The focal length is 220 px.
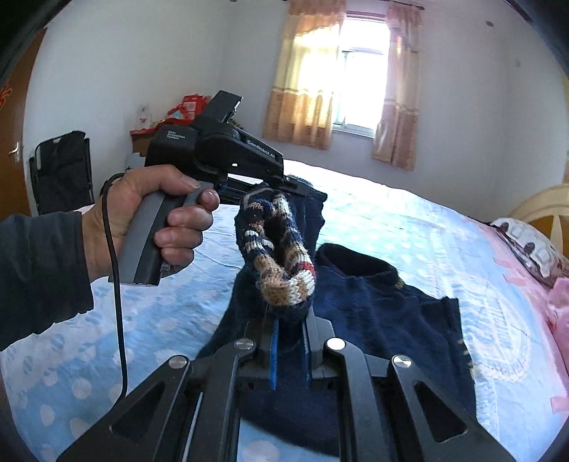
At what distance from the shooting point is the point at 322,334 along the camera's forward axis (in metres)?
0.084

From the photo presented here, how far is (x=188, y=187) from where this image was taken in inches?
6.10

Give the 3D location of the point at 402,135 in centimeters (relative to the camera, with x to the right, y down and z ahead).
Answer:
(105.3, -99.7, 161.2)

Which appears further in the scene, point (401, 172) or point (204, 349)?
point (401, 172)

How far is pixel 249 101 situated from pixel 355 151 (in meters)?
1.376

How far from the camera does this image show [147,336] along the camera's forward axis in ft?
0.637

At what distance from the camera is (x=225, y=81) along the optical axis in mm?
2132

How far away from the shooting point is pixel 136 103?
4.638ft

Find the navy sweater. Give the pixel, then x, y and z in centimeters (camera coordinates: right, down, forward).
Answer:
[373, 305], at (12.3, 8.8, 28.3)

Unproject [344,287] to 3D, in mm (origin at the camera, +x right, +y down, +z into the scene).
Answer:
(85, 64, 311)

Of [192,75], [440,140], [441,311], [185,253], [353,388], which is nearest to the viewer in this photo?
[353,388]

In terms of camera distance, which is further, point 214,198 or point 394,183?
point 394,183

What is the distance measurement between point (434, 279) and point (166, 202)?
485 mm

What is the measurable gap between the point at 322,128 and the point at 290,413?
225.3cm

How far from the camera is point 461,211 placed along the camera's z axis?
164.7cm

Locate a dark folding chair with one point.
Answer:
(64, 170)

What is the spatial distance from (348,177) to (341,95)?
1321 millimetres

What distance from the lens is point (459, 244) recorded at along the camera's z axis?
56.5 centimetres

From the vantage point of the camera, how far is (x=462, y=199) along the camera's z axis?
63.15 inches
